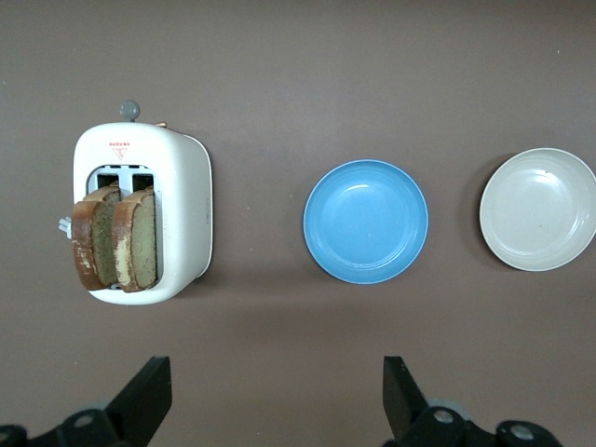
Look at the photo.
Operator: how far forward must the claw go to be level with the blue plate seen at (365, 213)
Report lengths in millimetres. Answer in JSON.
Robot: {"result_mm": 432}
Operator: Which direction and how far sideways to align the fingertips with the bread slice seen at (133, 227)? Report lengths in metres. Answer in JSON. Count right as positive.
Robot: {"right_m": -0.162}
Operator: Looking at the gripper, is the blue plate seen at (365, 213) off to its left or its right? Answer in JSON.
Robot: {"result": "right"}
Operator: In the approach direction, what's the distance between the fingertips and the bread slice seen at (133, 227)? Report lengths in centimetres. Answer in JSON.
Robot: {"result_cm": 20.9}
